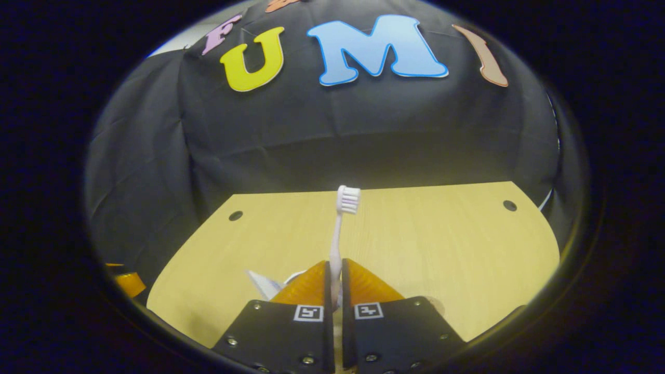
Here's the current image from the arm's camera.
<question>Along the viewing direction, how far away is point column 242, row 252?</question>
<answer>324 mm</answer>
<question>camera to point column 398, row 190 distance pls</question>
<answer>463 mm</answer>
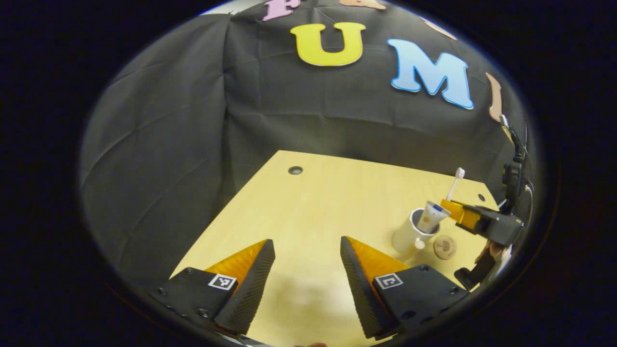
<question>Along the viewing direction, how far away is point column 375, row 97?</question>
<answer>506 mm</answer>
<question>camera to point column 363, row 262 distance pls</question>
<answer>86 mm</answer>
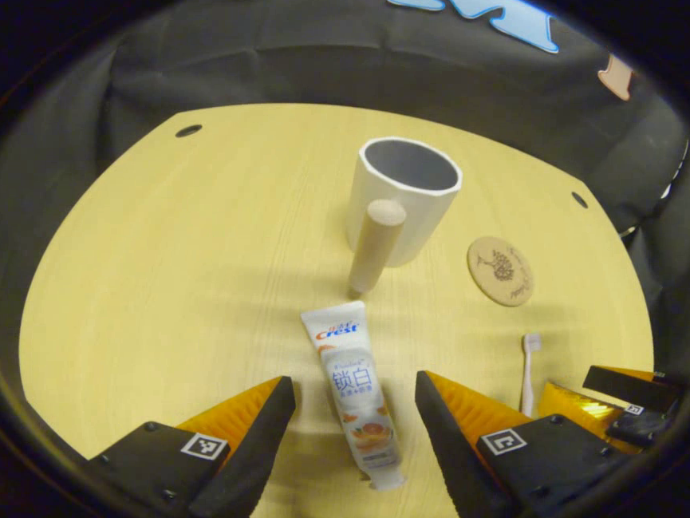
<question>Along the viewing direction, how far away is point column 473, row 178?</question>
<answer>337 mm</answer>
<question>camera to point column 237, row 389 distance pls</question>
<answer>146 mm</answer>
